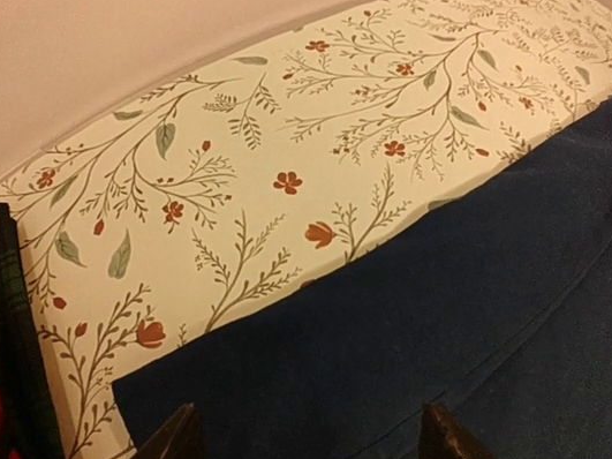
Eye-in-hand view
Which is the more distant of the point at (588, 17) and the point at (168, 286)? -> Of the two, the point at (588, 17) and the point at (168, 286), the farther is the point at (588, 17).
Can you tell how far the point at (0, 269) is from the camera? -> The point at (0, 269) has a depth from the camera of 0.175m.
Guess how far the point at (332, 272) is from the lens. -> The point at (332, 272) appears at a camera distance of 0.199m.
